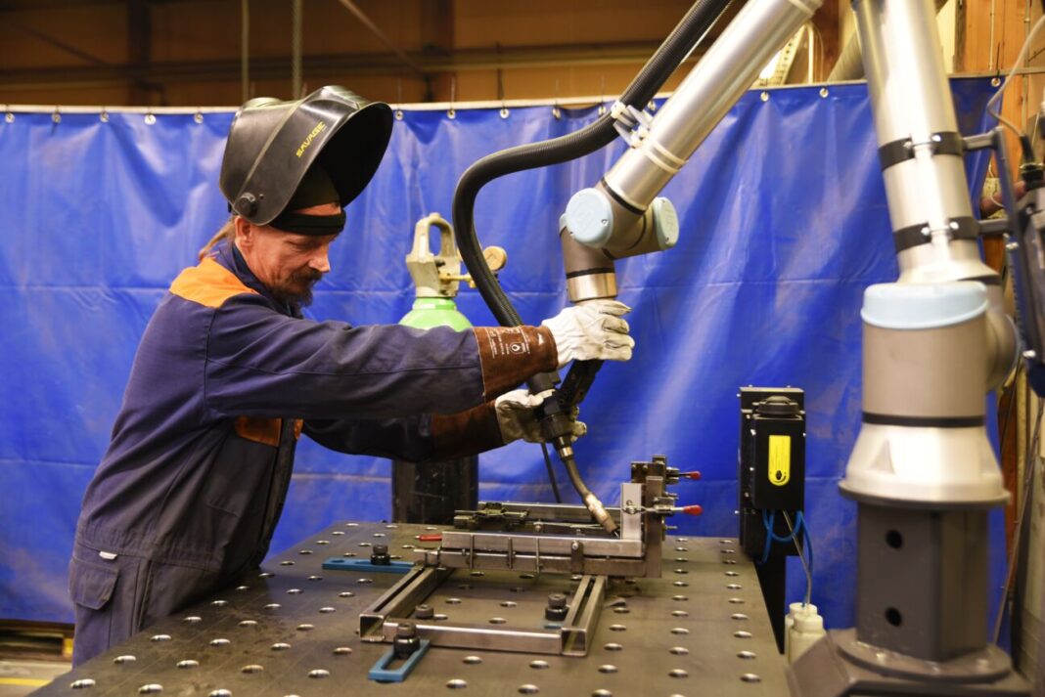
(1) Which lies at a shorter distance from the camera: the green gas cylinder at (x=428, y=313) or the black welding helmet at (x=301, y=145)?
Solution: The black welding helmet.
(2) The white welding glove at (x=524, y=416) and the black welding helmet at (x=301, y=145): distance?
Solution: 71cm.
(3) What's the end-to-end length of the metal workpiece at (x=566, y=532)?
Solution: 48cm.
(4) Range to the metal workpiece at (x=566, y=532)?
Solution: 232cm.
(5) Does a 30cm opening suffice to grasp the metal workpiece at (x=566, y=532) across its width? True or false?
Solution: True.
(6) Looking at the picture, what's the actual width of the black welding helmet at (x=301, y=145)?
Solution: 22cm.
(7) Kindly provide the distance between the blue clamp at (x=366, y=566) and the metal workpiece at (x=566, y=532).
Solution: 40cm.
